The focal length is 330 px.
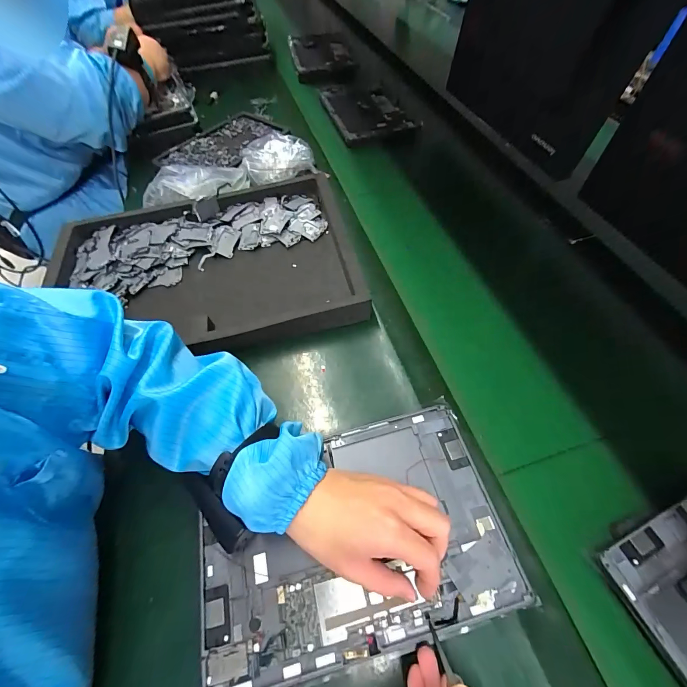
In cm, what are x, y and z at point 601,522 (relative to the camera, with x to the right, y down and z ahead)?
(24.1, 16.7, 30.5)

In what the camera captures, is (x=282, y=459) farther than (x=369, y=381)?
No

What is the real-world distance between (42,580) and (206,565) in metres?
0.109

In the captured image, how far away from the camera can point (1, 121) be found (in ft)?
1.811

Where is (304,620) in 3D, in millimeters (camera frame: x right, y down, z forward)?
(-30, 216, 253)

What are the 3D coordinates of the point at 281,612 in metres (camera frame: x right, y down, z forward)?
(-0.049, 0.212, 0.257)

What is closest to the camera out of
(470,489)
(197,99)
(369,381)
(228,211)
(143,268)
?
(470,489)

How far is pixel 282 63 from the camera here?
0.848 m

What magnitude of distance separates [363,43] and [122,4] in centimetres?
73.6

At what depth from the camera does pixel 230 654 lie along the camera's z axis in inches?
9.64

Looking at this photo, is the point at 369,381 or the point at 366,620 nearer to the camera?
the point at 366,620

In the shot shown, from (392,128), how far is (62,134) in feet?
2.064

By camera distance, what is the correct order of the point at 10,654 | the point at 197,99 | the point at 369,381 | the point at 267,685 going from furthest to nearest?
the point at 197,99 → the point at 369,381 → the point at 267,685 → the point at 10,654

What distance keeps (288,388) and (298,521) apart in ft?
0.563

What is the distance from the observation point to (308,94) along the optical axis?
816 millimetres

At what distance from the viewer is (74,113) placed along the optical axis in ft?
1.770

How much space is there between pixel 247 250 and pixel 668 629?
1.955 feet

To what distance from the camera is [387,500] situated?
0.234m

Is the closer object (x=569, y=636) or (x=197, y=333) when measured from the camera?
(x=569, y=636)

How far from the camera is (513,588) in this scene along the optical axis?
25.4cm

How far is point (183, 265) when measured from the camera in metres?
0.478

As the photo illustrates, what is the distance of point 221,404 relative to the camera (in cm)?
26.9

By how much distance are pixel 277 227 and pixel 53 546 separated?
43.6cm
